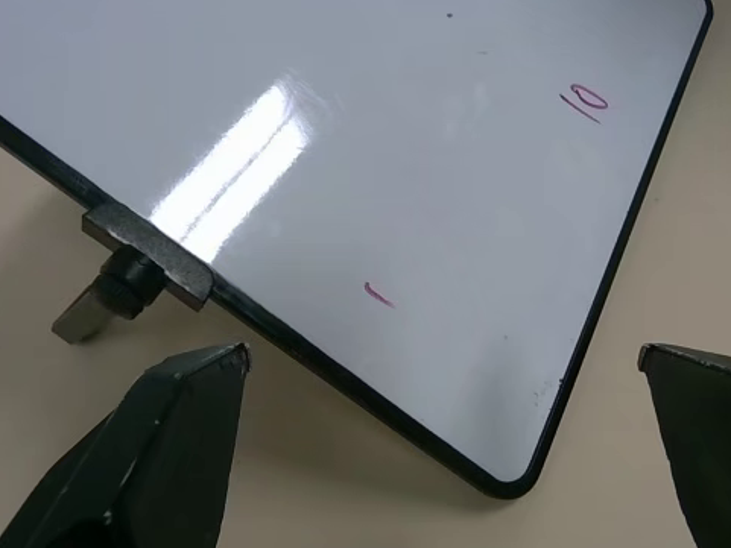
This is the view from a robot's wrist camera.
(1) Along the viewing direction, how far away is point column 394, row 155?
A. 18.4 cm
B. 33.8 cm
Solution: A
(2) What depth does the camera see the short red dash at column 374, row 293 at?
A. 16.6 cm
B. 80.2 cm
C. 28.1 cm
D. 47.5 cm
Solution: A
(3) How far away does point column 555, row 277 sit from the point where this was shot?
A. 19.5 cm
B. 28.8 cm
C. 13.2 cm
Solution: A
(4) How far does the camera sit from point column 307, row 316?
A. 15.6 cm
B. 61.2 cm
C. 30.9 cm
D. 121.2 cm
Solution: A
